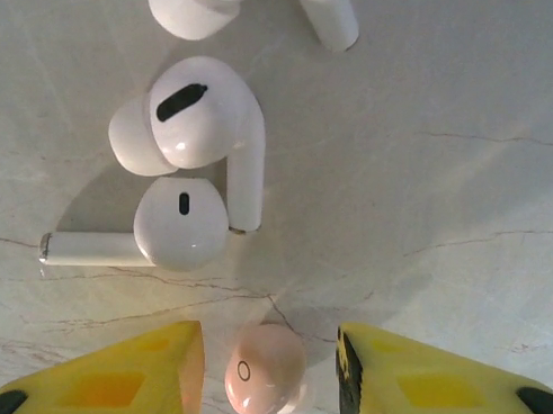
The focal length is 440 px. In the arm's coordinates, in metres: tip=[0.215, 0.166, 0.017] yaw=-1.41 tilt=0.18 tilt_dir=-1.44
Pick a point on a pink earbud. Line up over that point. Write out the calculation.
Pink earbud: at (264, 375)
Where the gripper would land: (267, 332)
Error right in the image ≈ -0.002 m
Error up in the image ≈ -0.007 m
Image right, in the arm's axes = (cos(yaw), sin(yaw)) = (cos(-1.41), sin(-1.41)) = (0.160, -0.987)
Image up, in the arm's axes = (-sin(yaw), cos(yaw)) = (0.987, 0.160)
Move = error right × image right + error up × image up = -0.002 × (0.160, -0.987) + (-0.007) × (0.987, 0.160) = (-0.007, 0.001) m
Goal = tip + move = (0.215, 0.166) + (-0.007, 0.001) = (0.208, 0.167) m
Length of the move = √((-0.007)² + 0.001²) = 0.007 m
Lined up already (within 0.02 m)? 0.007 < 0.02, so yes
